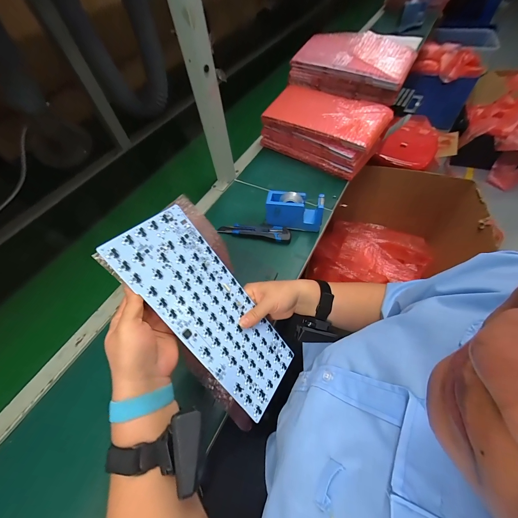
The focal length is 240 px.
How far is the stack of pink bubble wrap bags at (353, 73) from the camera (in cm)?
69.9
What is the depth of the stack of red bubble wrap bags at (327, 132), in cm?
69.7
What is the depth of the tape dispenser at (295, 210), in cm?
55.2
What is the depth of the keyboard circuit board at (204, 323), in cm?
34.2
